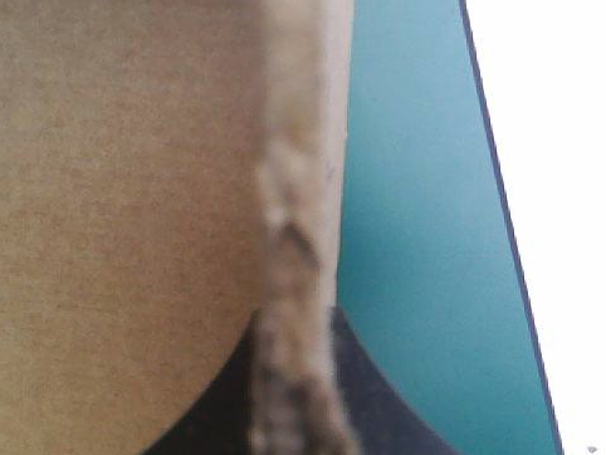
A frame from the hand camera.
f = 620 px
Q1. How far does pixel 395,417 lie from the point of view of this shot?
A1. about 3.3 in

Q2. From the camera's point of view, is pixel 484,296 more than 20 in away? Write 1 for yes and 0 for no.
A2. 0

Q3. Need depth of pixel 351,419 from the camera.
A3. about 3.3 in

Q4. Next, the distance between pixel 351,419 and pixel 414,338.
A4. about 5.8 in

